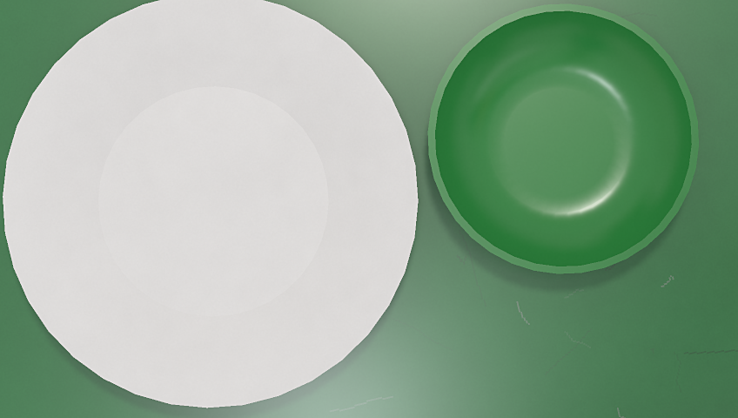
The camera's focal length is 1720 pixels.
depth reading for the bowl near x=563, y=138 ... 0.729 m
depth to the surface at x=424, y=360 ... 0.728 m
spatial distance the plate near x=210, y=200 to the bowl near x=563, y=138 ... 0.152 m
